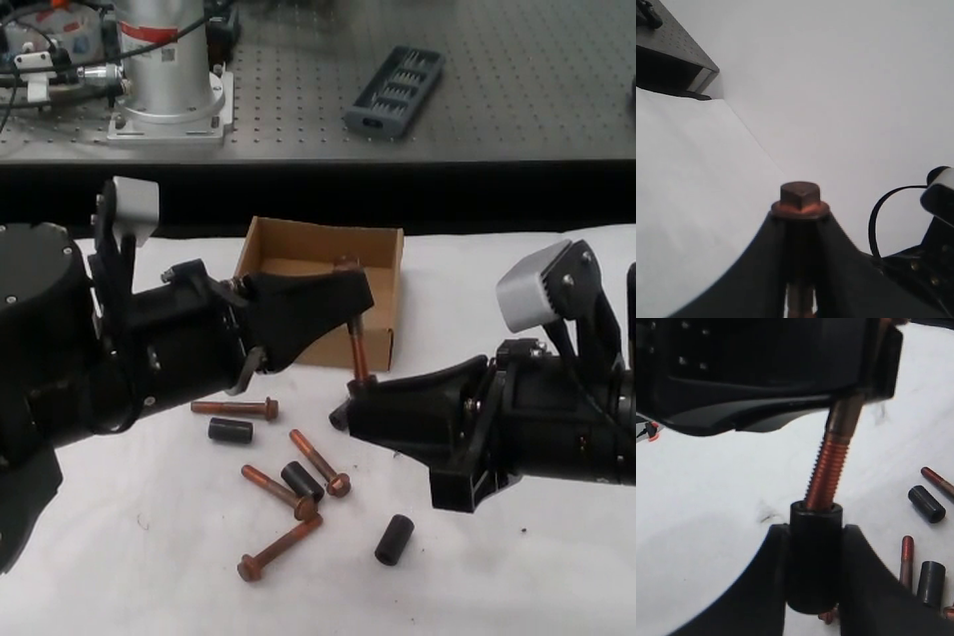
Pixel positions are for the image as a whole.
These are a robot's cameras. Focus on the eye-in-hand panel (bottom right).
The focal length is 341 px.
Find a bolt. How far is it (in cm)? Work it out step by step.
Pixel: (828, 465)
Edges: (814, 510), (850, 396)
Size in the image = sqrt((850 - 814)**2 + (510 - 396)**2) = 120 px
Actual size ~ 3.7 cm
Depth = focal length * actual size / size in the image = 341 * 3.7 / 120 = 10.5 cm
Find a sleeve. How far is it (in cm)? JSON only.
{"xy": [814, 565], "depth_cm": 10.4}
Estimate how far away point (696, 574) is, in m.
0.350
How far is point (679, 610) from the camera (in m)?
0.326
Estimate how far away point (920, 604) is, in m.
0.073
